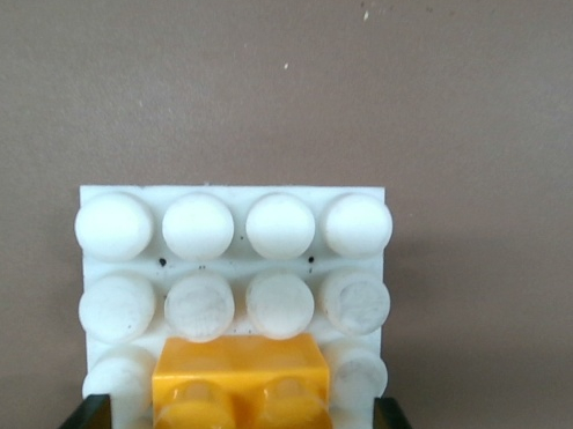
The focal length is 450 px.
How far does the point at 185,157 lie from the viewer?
0.191m

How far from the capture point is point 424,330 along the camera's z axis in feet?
0.696

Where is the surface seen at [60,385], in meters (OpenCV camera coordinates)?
(-0.099, 0.075, 0.188)

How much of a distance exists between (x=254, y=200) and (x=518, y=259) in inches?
5.14

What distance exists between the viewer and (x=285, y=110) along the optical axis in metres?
0.196

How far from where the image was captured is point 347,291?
0.609ft

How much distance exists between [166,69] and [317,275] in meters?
0.108

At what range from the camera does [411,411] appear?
0.700ft

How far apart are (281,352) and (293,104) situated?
10.4 centimetres

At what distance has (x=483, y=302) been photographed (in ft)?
0.708

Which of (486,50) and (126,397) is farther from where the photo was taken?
(486,50)

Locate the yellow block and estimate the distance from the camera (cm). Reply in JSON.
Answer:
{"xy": [239, 387], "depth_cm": 15.5}

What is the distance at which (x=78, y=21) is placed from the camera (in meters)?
0.181

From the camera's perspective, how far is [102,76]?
0.604ft

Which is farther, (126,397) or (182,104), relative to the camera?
(182,104)

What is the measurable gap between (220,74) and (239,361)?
117 millimetres

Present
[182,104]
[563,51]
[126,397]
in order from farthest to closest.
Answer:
[563,51], [182,104], [126,397]

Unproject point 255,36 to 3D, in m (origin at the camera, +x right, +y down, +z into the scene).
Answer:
(-0.013, -0.075, 0.193)
